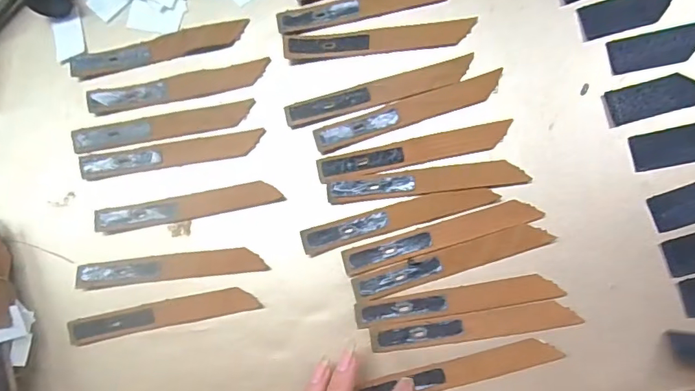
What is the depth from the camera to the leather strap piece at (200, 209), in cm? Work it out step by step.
Edges: (93, 223), (279, 191)
Actual size parallel to the image plane: about 12.4 cm
Apparent size = sqrt((279 - 93)^2 + (223 - 191)^2) = 189 px
Focal length: about 480 px
Distance from the camera = focal length * actual size / apparent size = 480 * 12.4 / 189 = 31.5 cm
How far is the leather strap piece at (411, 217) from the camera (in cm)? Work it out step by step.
Edges: (303, 245), (490, 189)
Actual size parallel to the image plane: about 12.4 cm
Apparent size = sqrt((490 - 303)^2 + (245 - 189)^2) = 195 px
Distance from the camera = focal length * actual size / apparent size = 480 * 12.4 / 195 = 30.5 cm
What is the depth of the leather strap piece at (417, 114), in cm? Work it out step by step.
Edges: (315, 141), (499, 80)
Actual size parallel to the image plane: about 12.5 cm
Apparent size = sqrt((499 - 315)^2 + (141 - 80)^2) = 194 px
Distance from the camera = focal length * actual size / apparent size = 480 * 12.5 / 194 = 30.9 cm
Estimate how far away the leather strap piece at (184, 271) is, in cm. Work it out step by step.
Edges: (76, 278), (259, 257)
Actual size parallel to the image plane: about 12.0 cm
Apparent size = sqrt((259 - 76)^2 + (278 - 257)^2) = 184 px
Distance from the camera = focal length * actual size / apparent size = 480 * 12.0 / 184 = 31.3 cm
